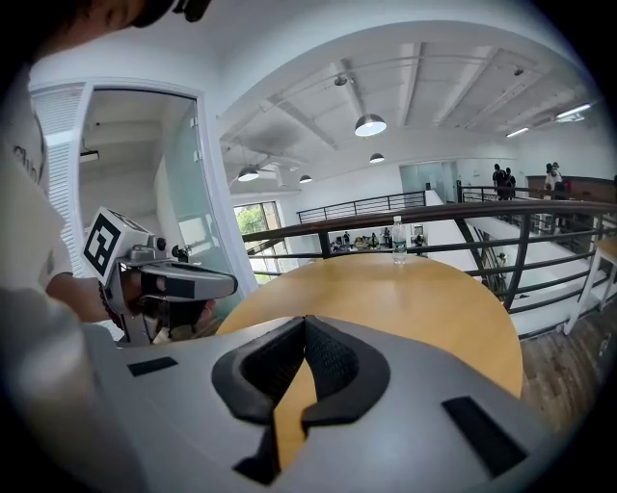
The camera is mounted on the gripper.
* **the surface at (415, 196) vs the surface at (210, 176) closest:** The surface at (210, 176).
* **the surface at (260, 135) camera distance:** 3.51 m.
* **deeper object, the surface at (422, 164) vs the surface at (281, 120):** The surface at (422, 164).
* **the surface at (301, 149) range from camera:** 5.09 m.
